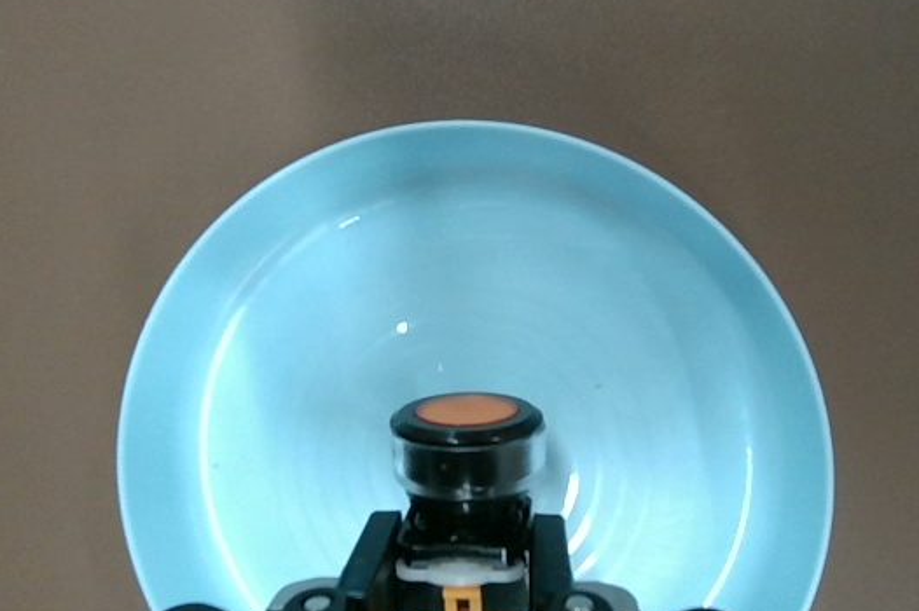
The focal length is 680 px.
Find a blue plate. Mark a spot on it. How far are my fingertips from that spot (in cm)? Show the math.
Where the fingertips would meet: at (464, 575), depth ≈ 16.4 cm
Blue plate: at (449, 255), depth ≈ 18.0 cm
Ahead = object depth − fingertip depth = 18.0 − 16.4 = 1.6 cm
Right of the fingertips ≈ -0.5 cm
Down from the fingertips ≈ -7.9 cm
Total distance = √(ahead² + right² + down²) = √(1.6² + (-0.5)² + (-7.9)²) = 8.1 cm
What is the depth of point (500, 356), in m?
0.183
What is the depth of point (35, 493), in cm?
20.6
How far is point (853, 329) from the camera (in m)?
0.181
